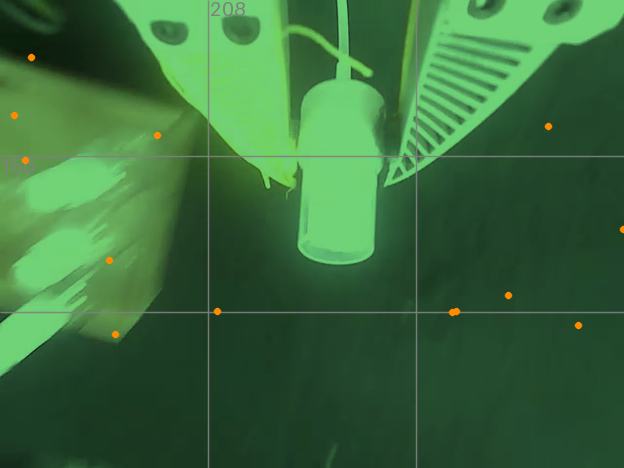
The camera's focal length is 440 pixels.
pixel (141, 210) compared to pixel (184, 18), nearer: pixel (184, 18)
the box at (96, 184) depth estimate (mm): 358
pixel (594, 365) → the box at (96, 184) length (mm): 513
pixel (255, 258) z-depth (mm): 397
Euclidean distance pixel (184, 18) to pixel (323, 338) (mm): 381
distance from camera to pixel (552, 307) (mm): 439
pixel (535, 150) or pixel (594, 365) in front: pixel (535, 150)
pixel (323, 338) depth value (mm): 430
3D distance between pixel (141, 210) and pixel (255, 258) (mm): 102
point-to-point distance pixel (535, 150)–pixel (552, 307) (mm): 160
